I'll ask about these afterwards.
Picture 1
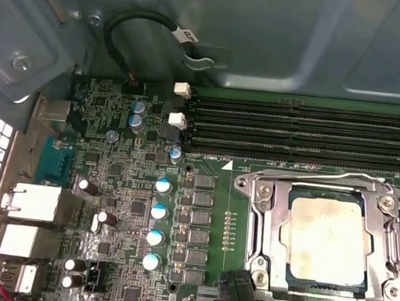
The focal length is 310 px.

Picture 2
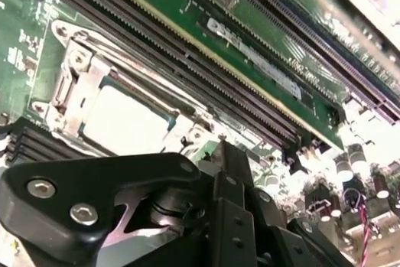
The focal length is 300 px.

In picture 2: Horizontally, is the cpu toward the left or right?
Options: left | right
left
